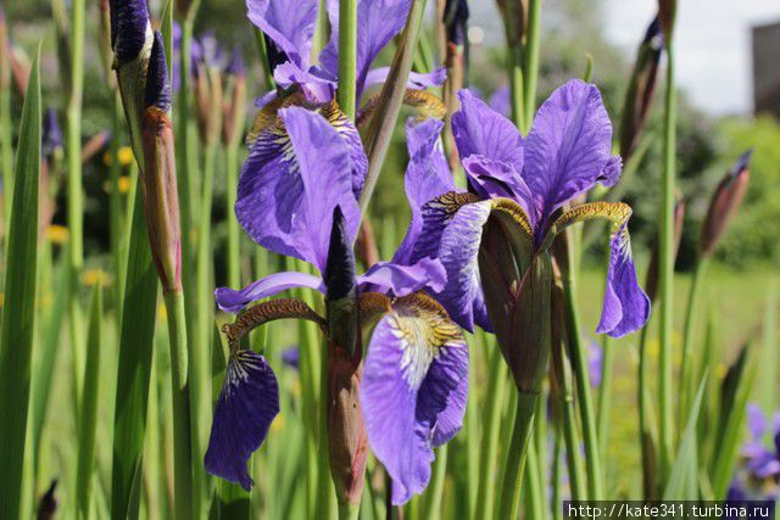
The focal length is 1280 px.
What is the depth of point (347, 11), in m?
0.344
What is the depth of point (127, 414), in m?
0.391
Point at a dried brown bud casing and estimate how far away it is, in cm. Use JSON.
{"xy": [161, 197], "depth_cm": 34.1}
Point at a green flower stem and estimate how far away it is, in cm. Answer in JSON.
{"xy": [666, 269], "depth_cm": 51.6}
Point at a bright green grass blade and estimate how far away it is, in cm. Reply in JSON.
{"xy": [686, 458], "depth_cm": 44.9}
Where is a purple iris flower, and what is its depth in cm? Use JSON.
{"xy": [404, 318], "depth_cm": 33.6}
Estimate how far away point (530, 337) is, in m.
0.358
